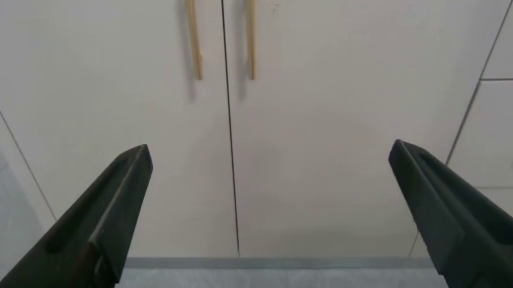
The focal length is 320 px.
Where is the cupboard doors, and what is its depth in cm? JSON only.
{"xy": [348, 134], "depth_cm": 51.5}
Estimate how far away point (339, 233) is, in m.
0.656
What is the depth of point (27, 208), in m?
0.590
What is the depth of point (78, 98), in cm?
48.1
